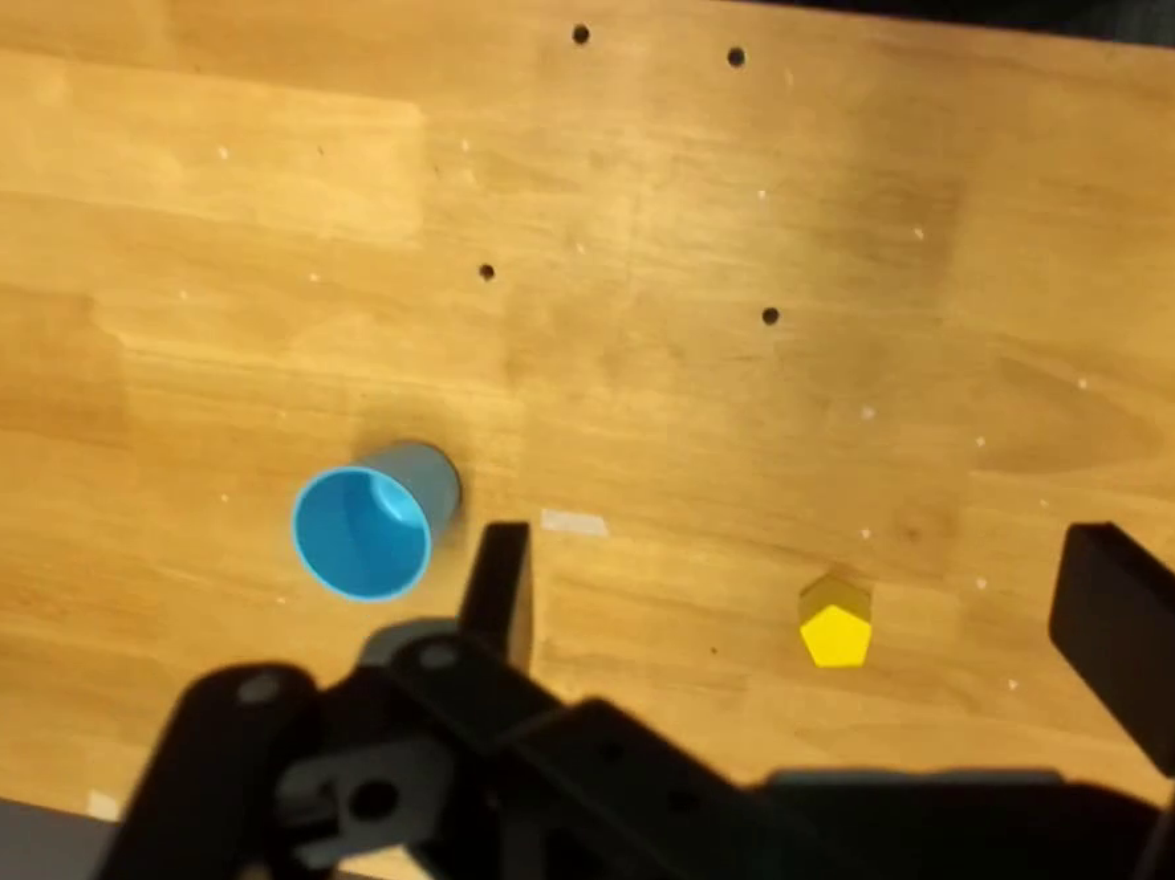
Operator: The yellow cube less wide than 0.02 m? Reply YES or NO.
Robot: NO
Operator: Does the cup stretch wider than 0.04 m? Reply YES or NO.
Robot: YES
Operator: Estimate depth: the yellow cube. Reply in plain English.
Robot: The yellow cube has a depth from the camera of 0.544 m.
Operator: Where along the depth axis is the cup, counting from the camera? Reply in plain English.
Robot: The camera depth at the cup is 0.585 m.
